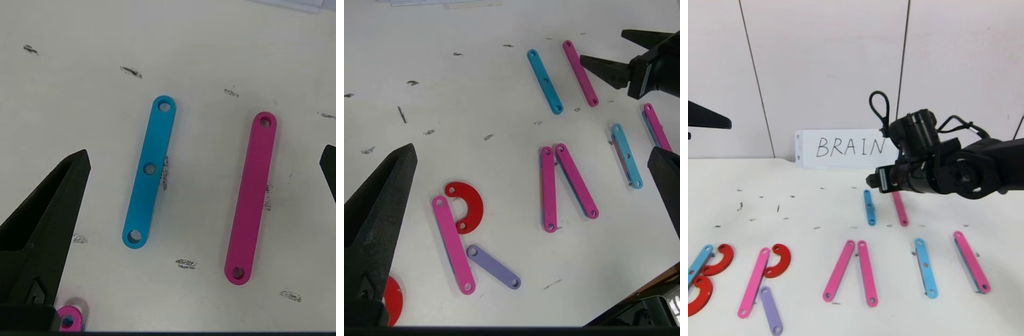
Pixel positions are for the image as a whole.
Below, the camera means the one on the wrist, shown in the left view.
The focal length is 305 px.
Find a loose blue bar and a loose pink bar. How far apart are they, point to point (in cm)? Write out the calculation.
Loose blue bar: at (149, 171), depth ≈ 23.0 cm
Loose pink bar: at (252, 198), depth ≈ 22.0 cm
Offset across the image ≈ 7.8 cm
Depth offset = 23.0 − 22.0 = 1.0 cm
Straight-line distance = √(offset across the image² + depth offset²) = √(7.8² + 1.0²) = 7.9 cm
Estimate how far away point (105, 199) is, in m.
0.230
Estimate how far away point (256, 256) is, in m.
0.219
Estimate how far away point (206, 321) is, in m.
0.212
